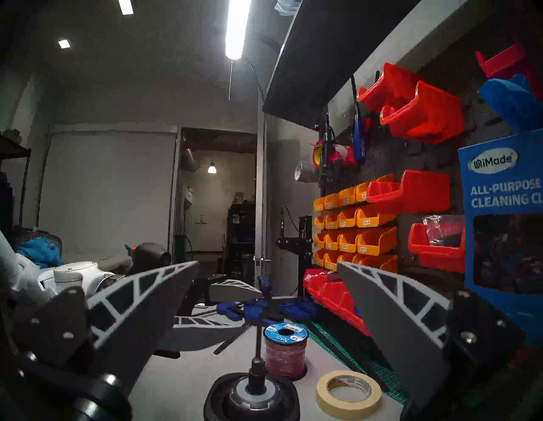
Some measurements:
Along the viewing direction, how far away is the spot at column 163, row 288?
3.2 in
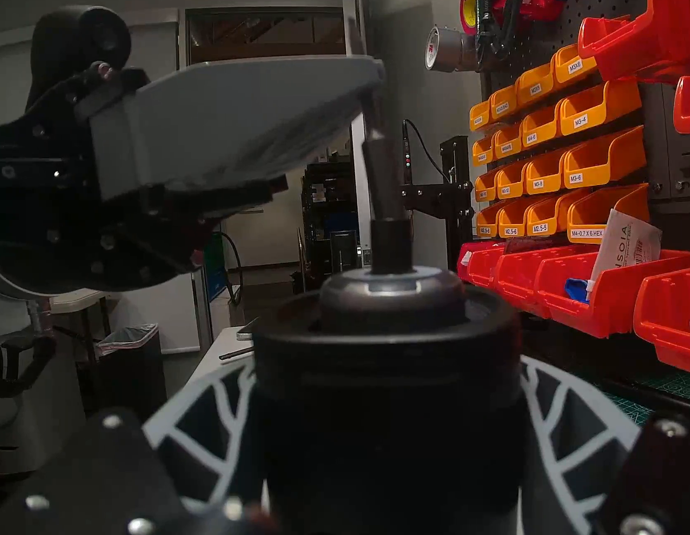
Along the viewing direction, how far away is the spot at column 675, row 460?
2.2 in
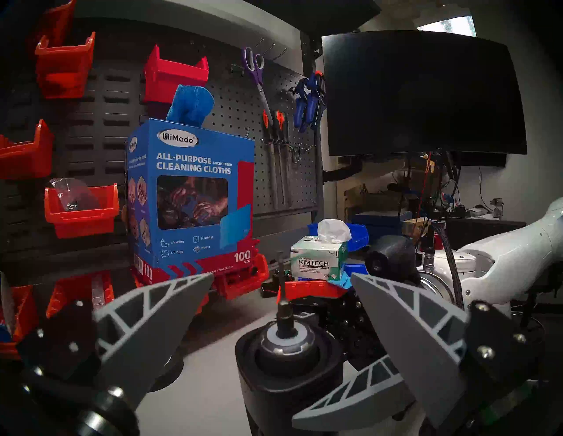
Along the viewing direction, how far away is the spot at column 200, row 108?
12.5 in
